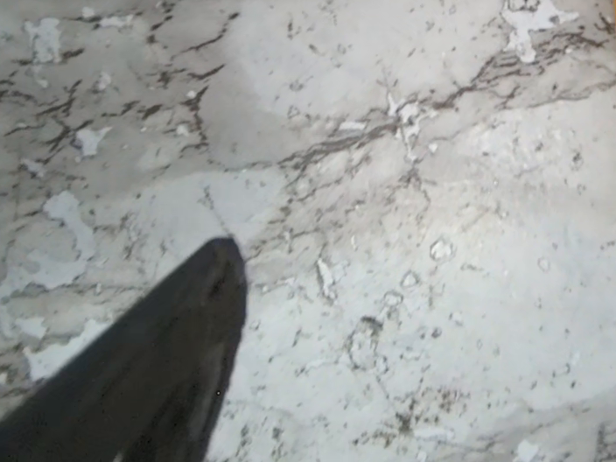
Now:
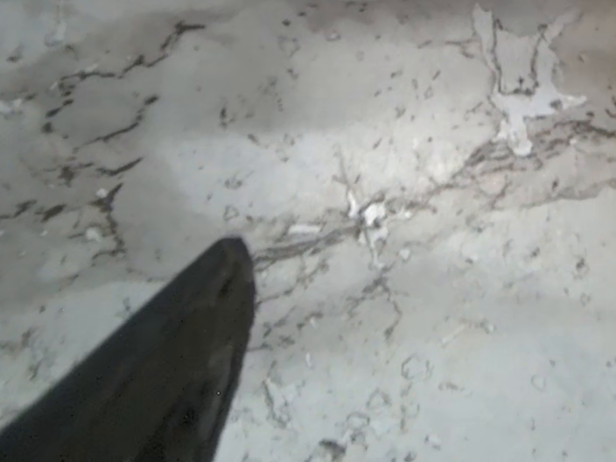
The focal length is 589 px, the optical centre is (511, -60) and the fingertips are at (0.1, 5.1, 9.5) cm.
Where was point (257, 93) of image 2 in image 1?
[317, 10]
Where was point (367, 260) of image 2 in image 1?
[403, 153]
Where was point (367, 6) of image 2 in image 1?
out of view
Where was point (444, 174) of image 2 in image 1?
[465, 79]
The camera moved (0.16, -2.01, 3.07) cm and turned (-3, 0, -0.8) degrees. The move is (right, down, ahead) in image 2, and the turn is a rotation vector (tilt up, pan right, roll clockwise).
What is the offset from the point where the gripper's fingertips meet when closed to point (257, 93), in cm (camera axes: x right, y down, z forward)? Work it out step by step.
Match in image 1: (317, 10)
Lens distortion: small
Corrected for the turn = (317, 10) rotated by (3, 0, 0.8) degrees = (317, -24)
Parallax in y = -24 − 93 = -117 px
Pixels from centre = -24 − (-60) = 36 px
Depth = (focal length × move down − pixels from centre × move ahead) ÷ parallax = (589 × (-2.01) − 36 × 3.07) ÷ (-117) = (-1183.89 − 110.52) ÷ (-117) = -1294.41 ÷ (-117) = 11.1 cm
Right of the camera ≈ -4.8 cm
Down from the camera ≈ 2.7 cm
Offset = (right, down, depth) − fingertips = (-4.8, 2.7, 11.1) − (0.1, 5.1, 9.5) = (-4.9, -2.4, 1.6) cm
Would the fingertips close on that exact spot? no
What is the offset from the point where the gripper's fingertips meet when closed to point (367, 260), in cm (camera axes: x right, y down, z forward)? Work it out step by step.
Match in image 1: (403, 153)
Lens distortion: small
Corrected for the turn = (403, 153) rotated by (3, 0, 0.8) degrees = (402, 117)
Parallax in y = 117 − 260 = -143 px
Pixels from centre = 117 − (-60) = 177 px
Depth = (focal length × move down − pixels from centre × move ahead) ÷ parallax = (589 × (-2.01) − 177 × 3.07) ÷ (-143) = (-1183.89 − 543.39) ÷ (-143) = -1727.28 ÷ (-143) = 12.1 cm
Right of the camera ≈ -2.9 cm
Down from the camera ≈ 6.2 cm
Offset = (right, down, depth) − fingertips = (-2.9, 6.2, 12.1) − (0.1, 5.1, 9.5) = (-3.0, 1.1, 2.6) cm
Would the fingertips close on that exact spot? no
